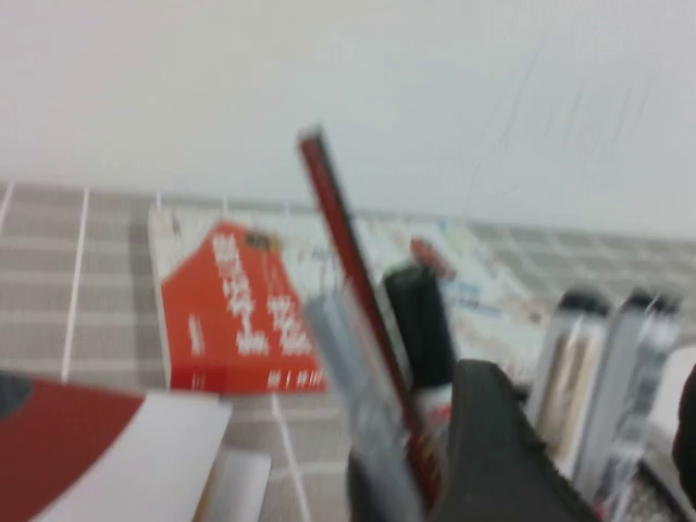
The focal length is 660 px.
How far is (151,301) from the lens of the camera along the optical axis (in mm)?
385

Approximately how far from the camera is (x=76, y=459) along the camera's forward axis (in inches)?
9.93

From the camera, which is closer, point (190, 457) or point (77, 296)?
point (190, 457)

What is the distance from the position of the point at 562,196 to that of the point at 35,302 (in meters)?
0.43

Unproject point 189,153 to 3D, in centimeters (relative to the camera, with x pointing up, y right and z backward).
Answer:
(8.6, -11.2, -49.0)

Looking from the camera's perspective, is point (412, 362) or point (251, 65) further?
point (251, 65)

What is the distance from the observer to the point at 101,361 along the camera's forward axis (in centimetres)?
33.0

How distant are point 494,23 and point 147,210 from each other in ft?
0.95

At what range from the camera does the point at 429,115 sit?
516 millimetres

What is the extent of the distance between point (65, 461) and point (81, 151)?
28.3 cm

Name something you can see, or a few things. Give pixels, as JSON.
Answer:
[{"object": "slim grey-silver pen", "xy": [355, 382]}]

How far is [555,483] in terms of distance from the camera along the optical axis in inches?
2.80

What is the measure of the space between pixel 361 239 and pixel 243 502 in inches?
9.67

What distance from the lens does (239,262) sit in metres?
0.41

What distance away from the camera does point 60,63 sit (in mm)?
438

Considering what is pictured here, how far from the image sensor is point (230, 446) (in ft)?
0.97

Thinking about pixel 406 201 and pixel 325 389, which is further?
pixel 406 201

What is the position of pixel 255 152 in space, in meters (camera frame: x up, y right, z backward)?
(0.089, -0.065, -0.500)
